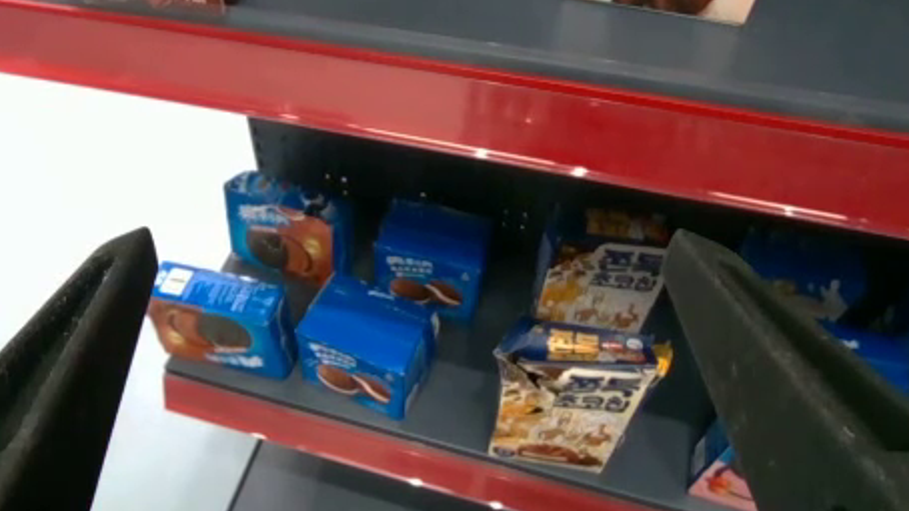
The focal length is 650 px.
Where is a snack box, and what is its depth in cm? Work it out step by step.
Position in the image: (289, 221)
Edges: (227, 209), (350, 248)
Apparent size = sqrt((350 - 227)^2 + (248 - 209)^2) = 129 px
Physical size: about 14.1 cm
Distance = focal length * physical size / apparent size = 650 * 14.1 / 129 = 71.0 cm
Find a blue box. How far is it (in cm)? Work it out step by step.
Position in the image: (431, 243)
Edges: (377, 245), (482, 272)
Apparent size = sqrt((482 - 377)^2 + (272 - 245)^2) = 108 px
Physical size: about 10.8 cm
Distance = focal length * physical size / apparent size = 650 * 10.8 / 108 = 65.0 cm
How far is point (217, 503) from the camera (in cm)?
115.8
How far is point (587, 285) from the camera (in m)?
0.60
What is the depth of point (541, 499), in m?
0.60
